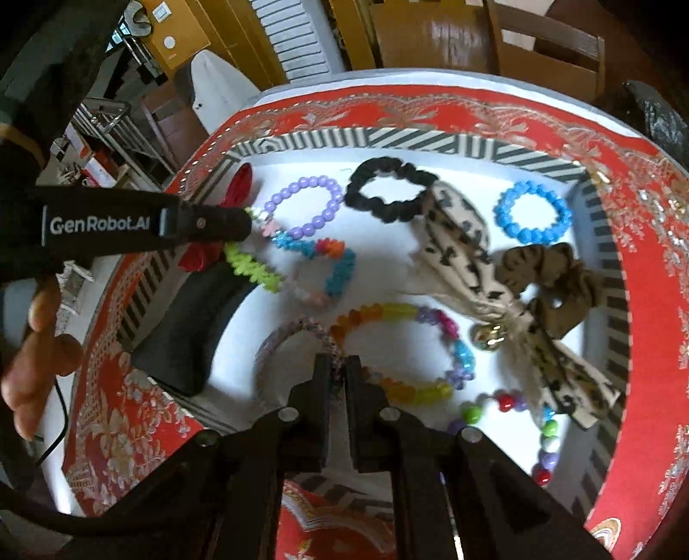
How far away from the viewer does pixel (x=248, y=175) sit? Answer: approximately 195 mm
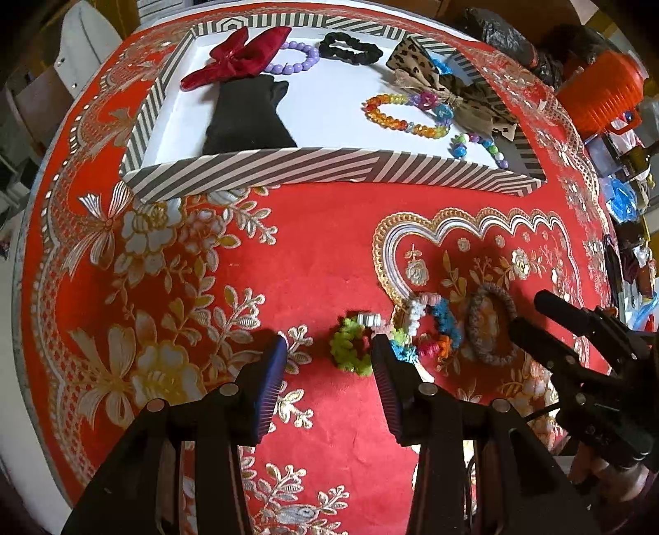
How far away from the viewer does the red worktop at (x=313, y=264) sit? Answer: approximately 140 mm
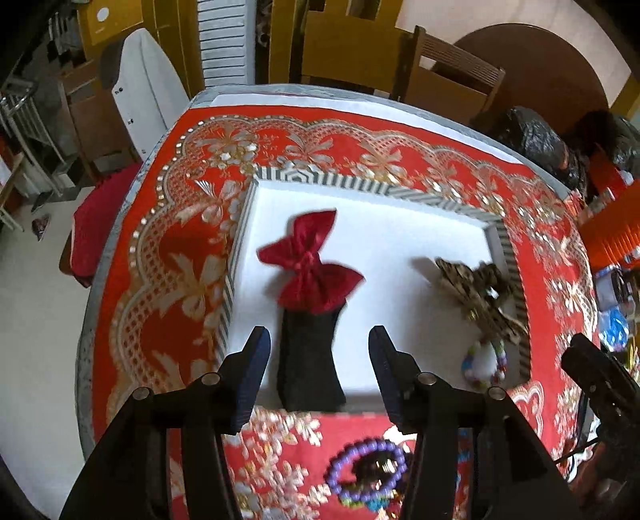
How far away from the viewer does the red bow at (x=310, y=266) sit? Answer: approximately 201 mm
